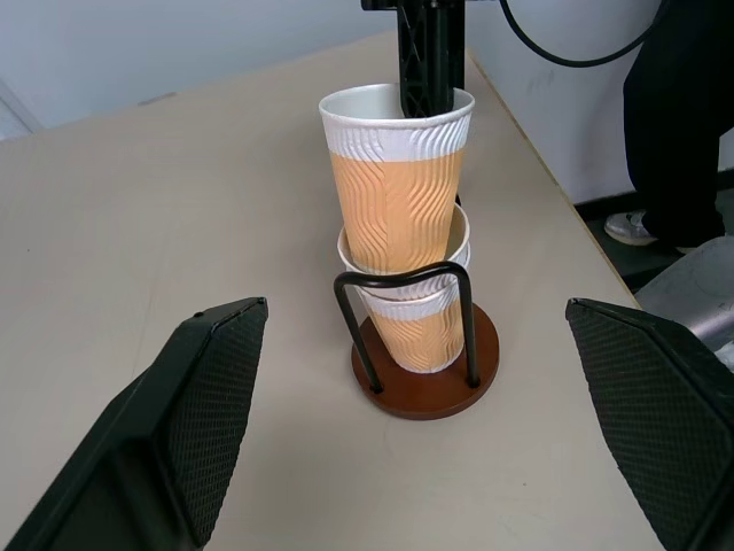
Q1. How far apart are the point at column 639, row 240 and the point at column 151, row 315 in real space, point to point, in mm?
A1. Roughly 1288 mm.

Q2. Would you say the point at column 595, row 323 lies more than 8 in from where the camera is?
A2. no

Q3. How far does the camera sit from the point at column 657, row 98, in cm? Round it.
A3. Around 88 cm.

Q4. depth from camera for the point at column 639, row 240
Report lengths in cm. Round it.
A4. About 125 cm.

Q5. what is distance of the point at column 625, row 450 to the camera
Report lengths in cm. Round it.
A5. I'd say 8 cm.

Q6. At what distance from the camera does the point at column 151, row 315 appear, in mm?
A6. It's roughly 389 mm from the lens.

